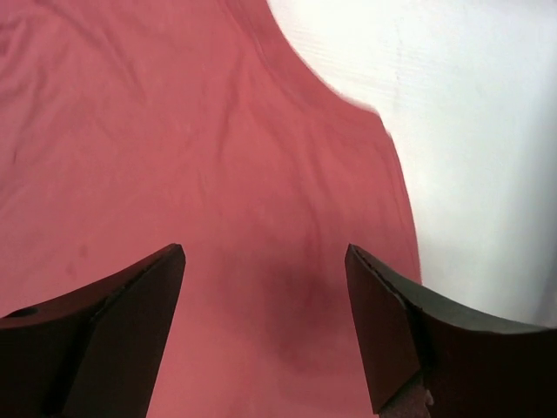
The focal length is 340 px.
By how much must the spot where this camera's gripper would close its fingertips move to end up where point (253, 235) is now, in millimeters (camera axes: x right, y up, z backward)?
(-15, -1, -137)

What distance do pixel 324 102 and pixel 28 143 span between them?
26.9 cm

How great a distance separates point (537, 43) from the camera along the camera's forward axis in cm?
25.4

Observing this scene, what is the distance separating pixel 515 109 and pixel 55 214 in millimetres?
397

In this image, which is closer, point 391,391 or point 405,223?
point 391,391

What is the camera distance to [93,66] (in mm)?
297

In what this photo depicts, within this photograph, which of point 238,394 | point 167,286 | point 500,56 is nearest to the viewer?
point 167,286

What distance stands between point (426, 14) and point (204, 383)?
0.35m

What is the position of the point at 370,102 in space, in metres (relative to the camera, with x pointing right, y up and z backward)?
(0.073, 0.089, -0.271)

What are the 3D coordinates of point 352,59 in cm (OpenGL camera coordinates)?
(5.9, 12.3, -27.1)

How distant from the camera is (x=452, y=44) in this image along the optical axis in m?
0.26

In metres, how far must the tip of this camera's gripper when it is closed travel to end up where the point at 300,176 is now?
0.14

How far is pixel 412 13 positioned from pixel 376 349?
26.6 cm

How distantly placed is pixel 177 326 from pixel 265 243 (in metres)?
0.11

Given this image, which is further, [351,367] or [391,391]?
[351,367]

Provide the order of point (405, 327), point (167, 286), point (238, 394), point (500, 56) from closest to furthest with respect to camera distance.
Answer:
point (405, 327) → point (167, 286) → point (500, 56) → point (238, 394)

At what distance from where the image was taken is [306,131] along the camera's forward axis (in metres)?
0.28

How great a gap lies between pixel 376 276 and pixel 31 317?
0.09m

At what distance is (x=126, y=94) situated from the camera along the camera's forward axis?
295mm

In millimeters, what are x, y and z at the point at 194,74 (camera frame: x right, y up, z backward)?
(-71, 118, -287)

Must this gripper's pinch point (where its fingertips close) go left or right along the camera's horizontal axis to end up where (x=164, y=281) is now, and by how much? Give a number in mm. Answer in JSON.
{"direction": "left", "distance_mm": 35}

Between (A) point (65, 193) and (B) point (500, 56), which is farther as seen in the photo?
(A) point (65, 193)

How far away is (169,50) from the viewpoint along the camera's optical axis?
288mm

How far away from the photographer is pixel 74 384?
0.229ft

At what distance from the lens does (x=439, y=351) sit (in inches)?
2.54

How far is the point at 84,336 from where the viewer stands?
0.07 meters

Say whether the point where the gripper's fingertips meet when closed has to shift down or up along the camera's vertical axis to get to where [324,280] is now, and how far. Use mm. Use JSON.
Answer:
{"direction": "down", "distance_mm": 38}
